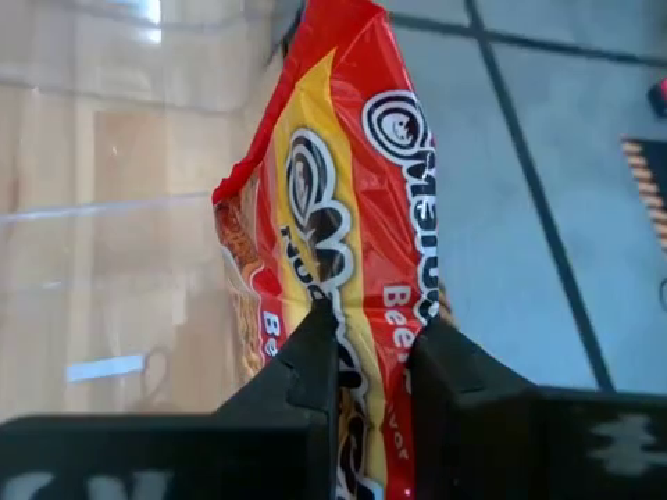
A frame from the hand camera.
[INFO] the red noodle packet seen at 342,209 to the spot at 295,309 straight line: 4.0 centimeters.
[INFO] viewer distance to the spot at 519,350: 146.6 centimeters.
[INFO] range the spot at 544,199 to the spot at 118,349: 179.5 centimeters.
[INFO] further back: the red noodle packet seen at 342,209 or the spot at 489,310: The spot at 489,310.
